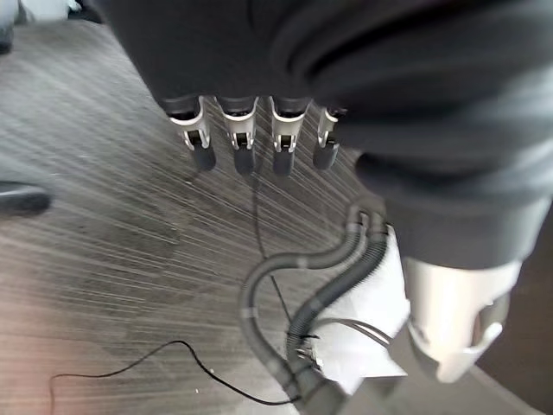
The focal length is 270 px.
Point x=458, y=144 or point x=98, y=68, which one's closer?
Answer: point x=458, y=144
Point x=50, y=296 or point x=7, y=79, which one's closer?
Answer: point x=7, y=79
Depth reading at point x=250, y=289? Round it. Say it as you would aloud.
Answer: fifty-six centimetres
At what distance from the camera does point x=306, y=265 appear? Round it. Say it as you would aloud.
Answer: fifty-four centimetres
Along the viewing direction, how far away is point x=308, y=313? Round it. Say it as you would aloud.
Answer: forty-nine centimetres
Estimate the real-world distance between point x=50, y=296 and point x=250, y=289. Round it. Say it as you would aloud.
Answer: forty-five centimetres
